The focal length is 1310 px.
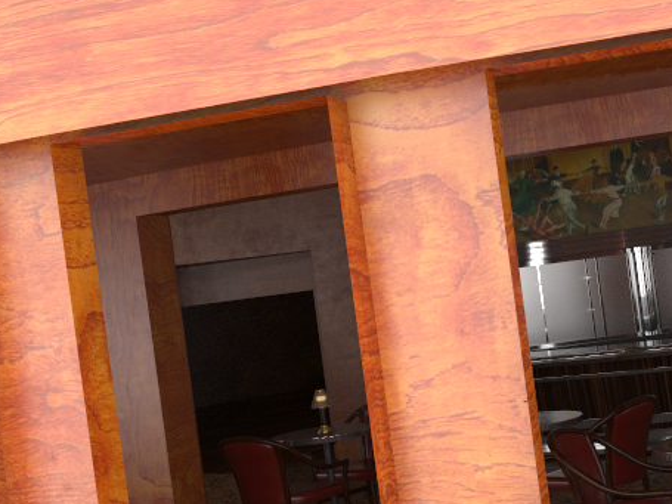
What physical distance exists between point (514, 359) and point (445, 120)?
67 centimetres

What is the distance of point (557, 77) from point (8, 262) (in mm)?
2231

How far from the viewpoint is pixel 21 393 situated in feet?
13.2

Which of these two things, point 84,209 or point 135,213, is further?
point 135,213

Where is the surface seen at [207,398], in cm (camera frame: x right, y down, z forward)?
(-265, 304, 2744)

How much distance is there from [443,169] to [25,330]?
4.54ft

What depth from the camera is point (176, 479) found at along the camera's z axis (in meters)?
6.79

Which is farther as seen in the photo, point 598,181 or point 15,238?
point 598,181

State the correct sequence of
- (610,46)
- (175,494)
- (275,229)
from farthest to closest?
1. (275,229)
2. (175,494)
3. (610,46)

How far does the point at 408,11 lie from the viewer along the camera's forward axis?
335 cm

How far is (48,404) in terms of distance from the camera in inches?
157

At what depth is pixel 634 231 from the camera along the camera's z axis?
49.2 ft

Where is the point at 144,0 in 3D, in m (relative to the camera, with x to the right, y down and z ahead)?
(-0.51, -0.67, 3.59)

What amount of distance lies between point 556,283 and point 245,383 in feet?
44.6

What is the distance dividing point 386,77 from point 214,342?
2432 centimetres

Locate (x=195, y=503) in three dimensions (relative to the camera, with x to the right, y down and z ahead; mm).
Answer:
(-731, 1316, 6904)

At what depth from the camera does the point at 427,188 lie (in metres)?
3.56

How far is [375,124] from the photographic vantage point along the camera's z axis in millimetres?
3605

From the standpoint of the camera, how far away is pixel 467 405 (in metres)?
3.53

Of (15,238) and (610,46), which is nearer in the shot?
(610,46)

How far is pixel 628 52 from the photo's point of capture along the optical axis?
3.36 metres

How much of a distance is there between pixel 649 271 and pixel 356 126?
12.0 metres

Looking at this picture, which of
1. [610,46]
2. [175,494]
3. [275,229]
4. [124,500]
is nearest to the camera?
[610,46]
